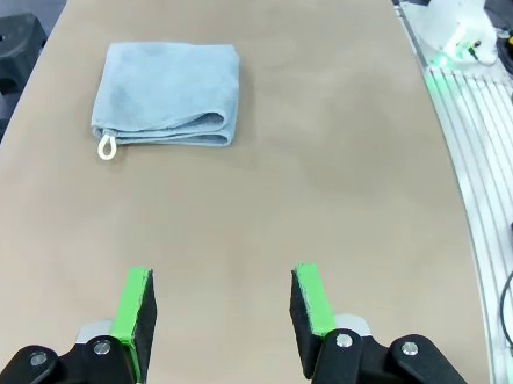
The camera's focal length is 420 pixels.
Looking at the picture, what's the actual width of the towel at pixel 166,92 in centimeters?
=> 18.8 cm wide.
Could you work out the distance between the towel at pixel 166,92 and the grey stool at pixel 0,57 in centimeters?
=> approx 103.5 cm
